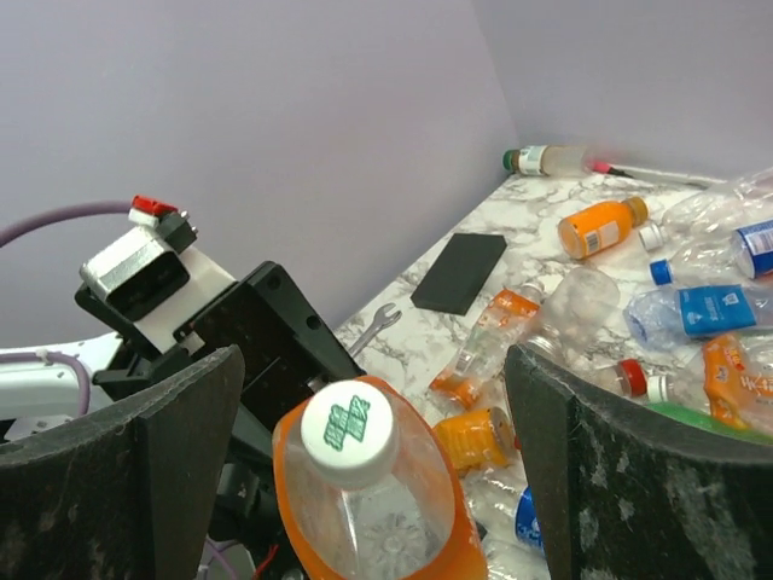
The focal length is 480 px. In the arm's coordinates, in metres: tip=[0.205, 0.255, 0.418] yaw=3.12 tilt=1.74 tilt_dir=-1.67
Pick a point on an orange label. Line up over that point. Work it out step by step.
Orange label: pixel (733, 389)
Where the gripper would land: (439, 447)
Offset right in the picture ≈ 0.190 m
Offset up in the picture ≈ 0.172 m
Picture right, in the arm's axes = (cos(yaw), sin(yaw)) = (cos(3.12), sin(3.12)) = (-1.000, 0.022)
Picture up, in the arm's axes = (-sin(yaw), cos(yaw)) = (-0.022, -1.000)
Move = offset right * picture right + offset up * picture up = 0.190 * (-1.000, 0.022) + 0.172 * (-0.022, -1.000) = (-0.194, -0.168) m
Goal = tip + move = (0.205, 0.255) + (-0.194, -0.168) = (0.011, 0.087) m
Distance to move = sqrt((-0.194)^2 + (-0.168)^2) = 0.257 m
Lined up to begin with (within 0.02 m)? 0.257 >= 0.02, so no
